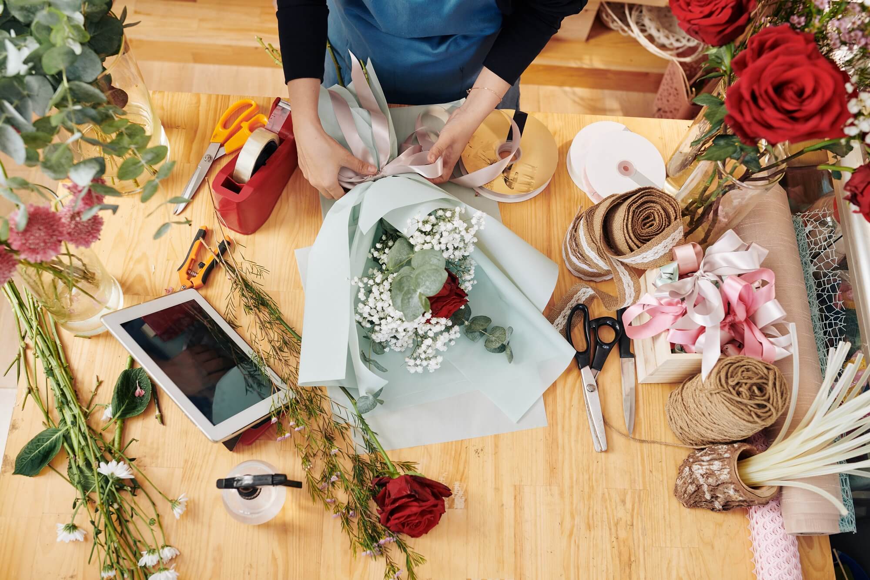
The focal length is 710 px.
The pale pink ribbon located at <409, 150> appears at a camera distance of 1.031 meters.
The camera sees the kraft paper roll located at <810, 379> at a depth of 0.970 meters.
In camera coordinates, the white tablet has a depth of 0.977 meters.
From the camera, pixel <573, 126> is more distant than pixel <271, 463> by 0.206 meters.
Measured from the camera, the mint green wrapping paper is 1.035 meters away.
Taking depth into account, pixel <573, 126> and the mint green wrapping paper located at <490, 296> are 0.360 meters apart.
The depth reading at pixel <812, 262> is 1.083 meters.
